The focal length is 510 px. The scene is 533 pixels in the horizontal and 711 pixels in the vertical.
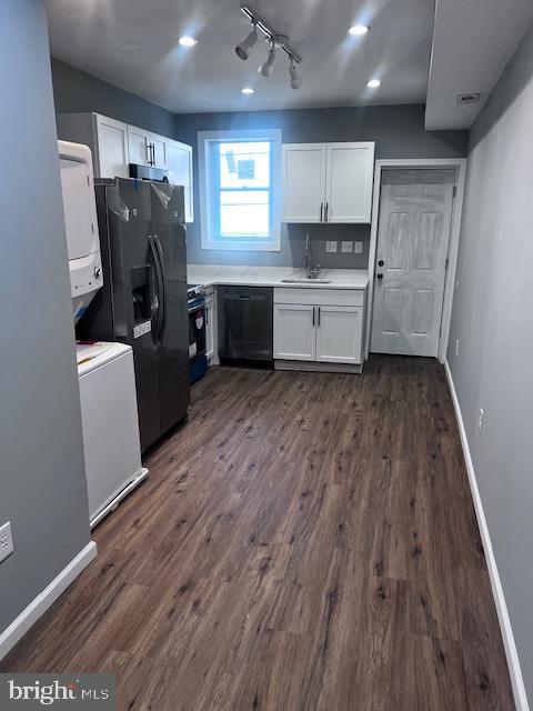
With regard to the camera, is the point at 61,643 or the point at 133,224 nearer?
the point at 61,643

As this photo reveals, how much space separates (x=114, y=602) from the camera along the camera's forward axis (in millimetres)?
2043

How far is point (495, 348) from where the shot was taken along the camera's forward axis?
8.09 feet

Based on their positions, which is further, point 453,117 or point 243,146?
point 243,146

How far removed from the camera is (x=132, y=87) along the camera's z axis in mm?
4332

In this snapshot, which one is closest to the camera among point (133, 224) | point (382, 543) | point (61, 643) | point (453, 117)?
point (61, 643)

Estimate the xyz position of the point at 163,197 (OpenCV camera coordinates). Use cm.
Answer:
(-63, -98, 318)

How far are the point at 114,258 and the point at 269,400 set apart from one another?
2.02 meters

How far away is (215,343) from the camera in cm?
529

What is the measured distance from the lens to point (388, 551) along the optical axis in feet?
7.77

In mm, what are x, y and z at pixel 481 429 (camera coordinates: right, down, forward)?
(1131, 389, 2711)

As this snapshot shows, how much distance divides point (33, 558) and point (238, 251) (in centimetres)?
426

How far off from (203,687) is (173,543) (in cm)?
80

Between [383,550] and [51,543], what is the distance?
1.44 metres

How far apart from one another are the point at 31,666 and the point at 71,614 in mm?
246

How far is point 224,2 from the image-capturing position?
8.61ft

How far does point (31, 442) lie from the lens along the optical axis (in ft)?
6.15

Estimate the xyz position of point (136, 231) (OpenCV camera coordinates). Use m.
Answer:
(-0.73, -0.70, 2.90)

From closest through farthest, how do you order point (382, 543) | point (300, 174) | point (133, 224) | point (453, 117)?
point (382, 543) → point (133, 224) → point (453, 117) → point (300, 174)

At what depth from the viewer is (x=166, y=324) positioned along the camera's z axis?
3297 mm

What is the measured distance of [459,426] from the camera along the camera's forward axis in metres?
3.70

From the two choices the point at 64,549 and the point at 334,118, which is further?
the point at 334,118

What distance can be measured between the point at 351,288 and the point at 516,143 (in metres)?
2.46
